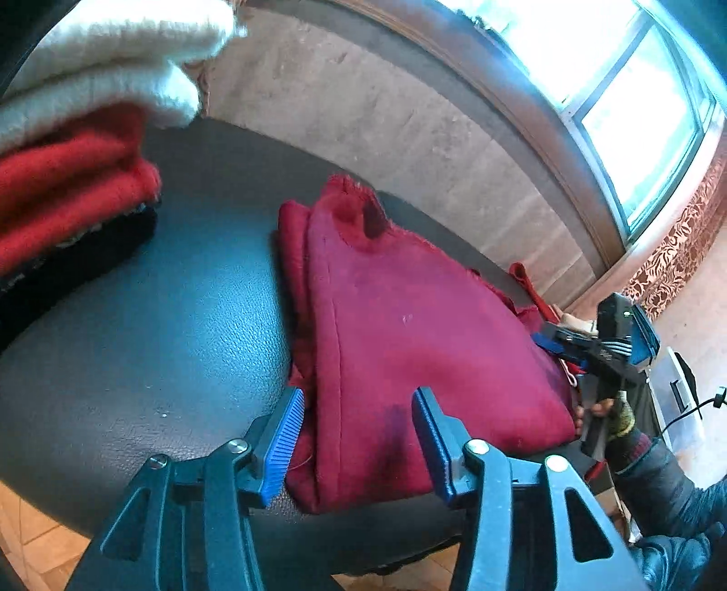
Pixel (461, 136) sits four hundred eighty-seven millimetres from the camera.
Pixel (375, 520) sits one hundred nineteen millimetres from the camera.
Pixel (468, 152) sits five hundred fifteen millimetres from the camera.
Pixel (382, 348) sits one hundred forty-nine millimetres from the camera.
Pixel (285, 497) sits one hundred five millimetres from the camera.
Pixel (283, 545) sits eighty-eight millimetres from the camera.
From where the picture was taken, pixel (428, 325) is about one hundred eighty-two millimetres away.
